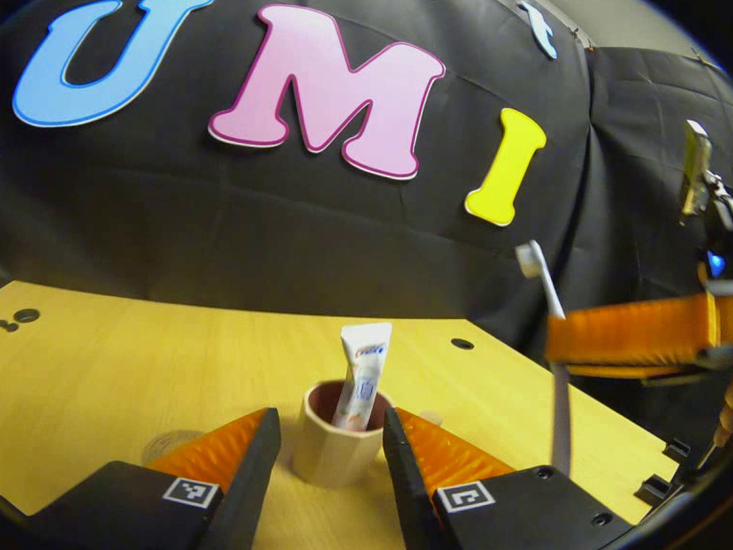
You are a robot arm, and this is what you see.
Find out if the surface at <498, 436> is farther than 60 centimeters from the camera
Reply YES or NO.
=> NO.
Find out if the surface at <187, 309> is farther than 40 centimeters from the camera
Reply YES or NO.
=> YES.
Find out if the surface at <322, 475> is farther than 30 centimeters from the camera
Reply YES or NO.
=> NO.
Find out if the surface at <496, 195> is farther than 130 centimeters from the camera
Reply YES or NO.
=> NO.
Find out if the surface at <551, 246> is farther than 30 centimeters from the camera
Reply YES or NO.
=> YES.
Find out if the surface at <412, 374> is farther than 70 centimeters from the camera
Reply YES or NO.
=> NO.
